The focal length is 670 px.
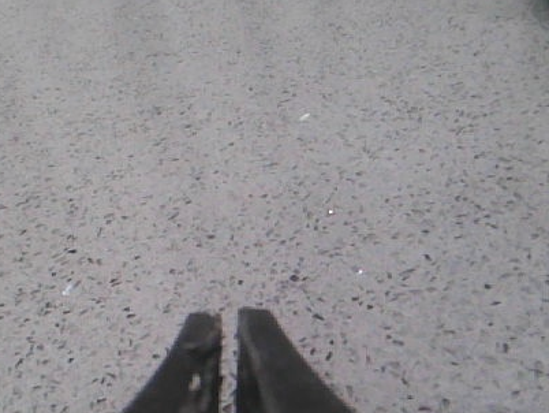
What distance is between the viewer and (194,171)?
0.253 meters

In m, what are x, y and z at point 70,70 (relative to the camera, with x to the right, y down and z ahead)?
(-0.107, -0.071, 0.345)

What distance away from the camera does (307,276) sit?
20.0cm

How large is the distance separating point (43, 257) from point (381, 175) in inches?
4.68

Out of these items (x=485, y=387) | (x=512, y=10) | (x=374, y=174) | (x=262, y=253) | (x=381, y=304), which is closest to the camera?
(x=485, y=387)

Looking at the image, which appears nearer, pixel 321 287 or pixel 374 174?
pixel 321 287

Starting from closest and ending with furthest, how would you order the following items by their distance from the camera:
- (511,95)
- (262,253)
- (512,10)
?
(262,253) → (511,95) → (512,10)

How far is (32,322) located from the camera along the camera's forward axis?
19.7 centimetres

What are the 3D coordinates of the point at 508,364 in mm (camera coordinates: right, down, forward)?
(56, 38, 169)

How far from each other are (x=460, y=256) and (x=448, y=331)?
1.17 inches

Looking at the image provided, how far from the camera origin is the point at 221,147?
0.266m

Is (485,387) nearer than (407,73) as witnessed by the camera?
Yes

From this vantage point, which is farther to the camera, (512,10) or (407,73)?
(512,10)

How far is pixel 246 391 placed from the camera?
9.4 centimetres

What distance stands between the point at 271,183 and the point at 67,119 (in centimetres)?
11.4

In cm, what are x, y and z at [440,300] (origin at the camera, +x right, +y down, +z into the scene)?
(4.5, 2.5, 18.8)

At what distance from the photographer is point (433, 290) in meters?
0.191

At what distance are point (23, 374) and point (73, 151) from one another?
11.9 cm

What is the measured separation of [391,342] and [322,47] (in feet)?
0.624

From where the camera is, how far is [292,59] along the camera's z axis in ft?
1.061

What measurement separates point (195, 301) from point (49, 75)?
0.198 m

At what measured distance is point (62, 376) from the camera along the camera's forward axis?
0.587 feet

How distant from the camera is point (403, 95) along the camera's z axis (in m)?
0.281
